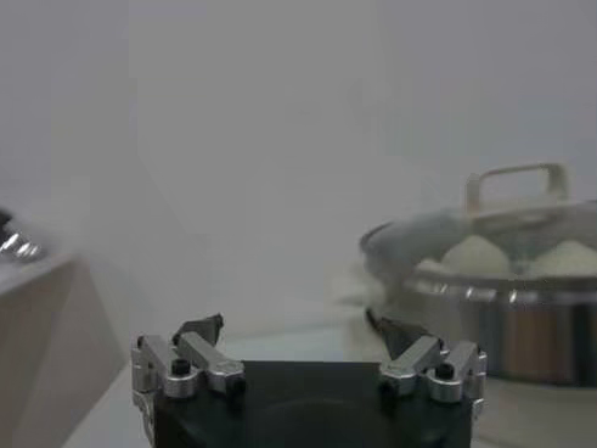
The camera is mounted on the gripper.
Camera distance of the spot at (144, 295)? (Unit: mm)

Depth: 724 millimeters.

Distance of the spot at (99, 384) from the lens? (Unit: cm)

About 76.5 centimeters from the camera.

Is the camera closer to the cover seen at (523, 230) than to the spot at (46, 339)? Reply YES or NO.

YES.

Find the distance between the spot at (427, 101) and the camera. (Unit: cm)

Looks like 67.7 centimeters.

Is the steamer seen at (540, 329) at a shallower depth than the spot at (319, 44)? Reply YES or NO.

YES.

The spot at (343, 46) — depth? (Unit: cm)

About 66.4 centimeters.

